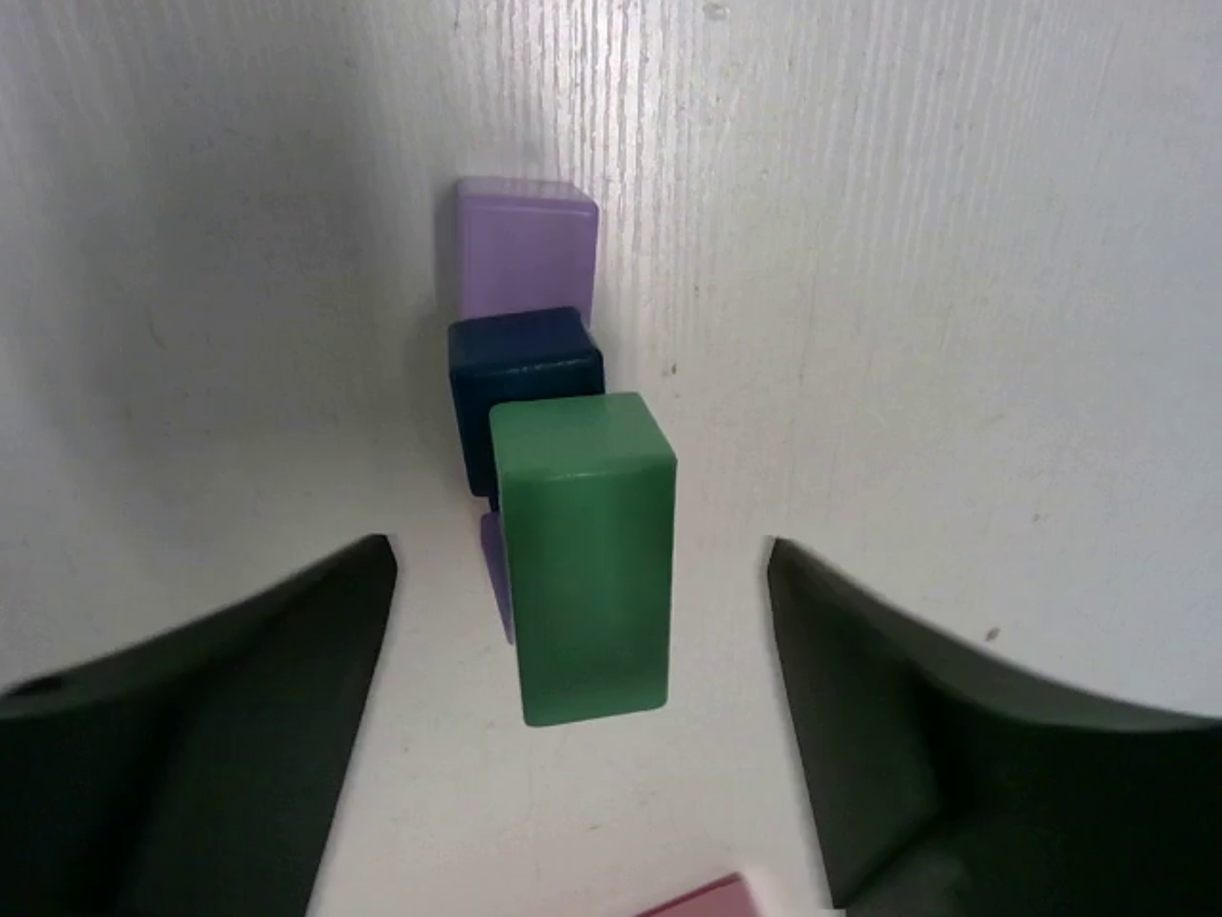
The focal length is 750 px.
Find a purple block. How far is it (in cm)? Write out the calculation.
Position in the image: (527, 234)
Endpoints: (459, 246), (594, 255)
Apparent size = √((594 − 459)² + (255 − 246)²) = 135 px
Real size ≈ 2.9 cm
Depth = focal length × real size / apparent size = 750 × 2.9 / 135 = 16.1 cm
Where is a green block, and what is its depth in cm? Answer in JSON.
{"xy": [583, 463], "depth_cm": 12.5}
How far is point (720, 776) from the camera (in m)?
0.308
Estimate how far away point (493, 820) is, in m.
0.292
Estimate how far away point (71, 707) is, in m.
0.064
